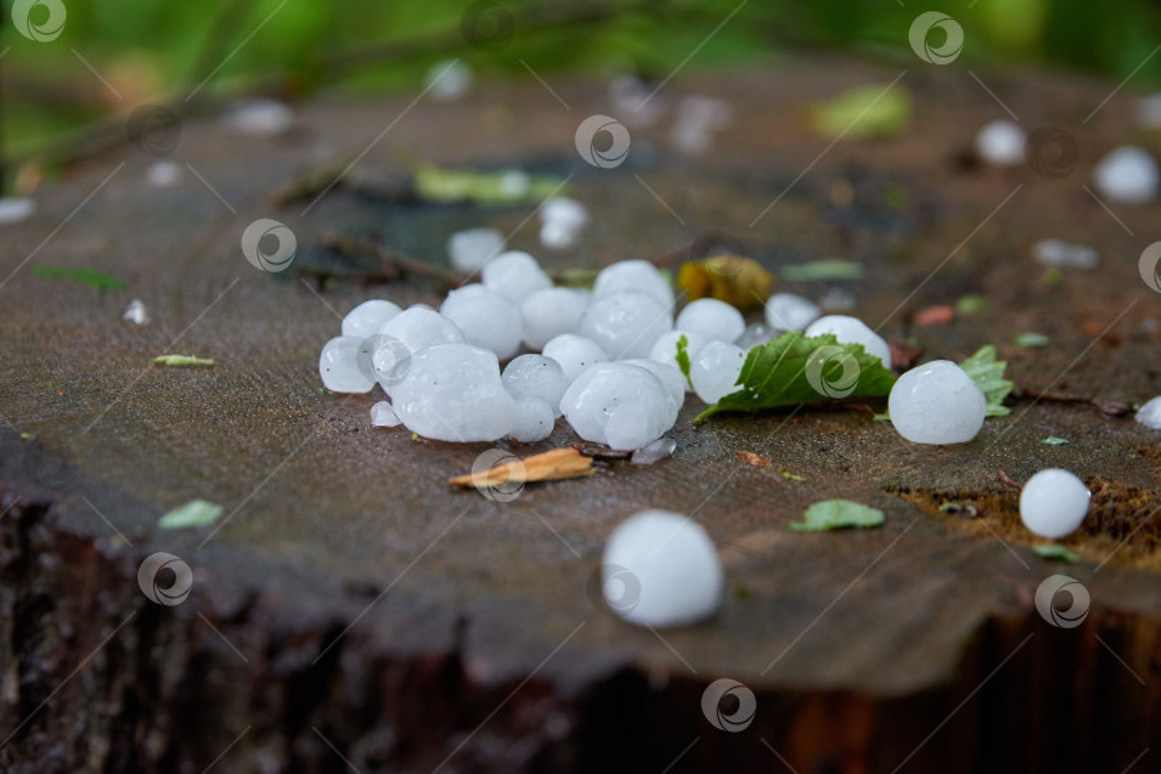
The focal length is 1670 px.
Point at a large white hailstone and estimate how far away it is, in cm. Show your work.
Location: (455, 394)
Endpoints: (399, 381), (515, 409)
Size in pixels = √((515 - 399)² + (409 - 381)²) = 119 px
Real size ≈ 1.8 cm
Distance = focal length · real size / size in pixels = 1670 · 1.8 / 119 = 25.3 cm
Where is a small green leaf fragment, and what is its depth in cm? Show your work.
Location: (837, 516)
Endpoints: (790, 522), (882, 513)
Size in pixels = √((882 - 790)² + (522 - 513)²) = 92 px
Real size ≈ 1.3 cm
Distance = focal length · real size / size in pixels = 1670 · 1.3 / 92 = 23.6 cm
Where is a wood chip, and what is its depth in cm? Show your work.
Location: (531, 469)
Endpoints: (447, 482), (591, 460)
Size in pixels = √((591 - 447)² + (482 - 460)²) = 146 px
Real size ≈ 2.2 cm
Distance = focal length · real size / size in pixels = 1670 · 2.2 / 146 = 25.2 cm
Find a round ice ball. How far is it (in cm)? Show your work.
Location: (661, 571)
Endpoints: (605, 545), (720, 598)
Size in pixels = √((720 - 605)² + (598 - 545)²) = 127 px
Real size ≈ 1.6 cm
Distance = focal length · real size / size in pixels = 1670 · 1.6 / 127 = 21.0 cm
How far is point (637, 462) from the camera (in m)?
0.260
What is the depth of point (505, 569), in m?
0.226
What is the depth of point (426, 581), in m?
0.222
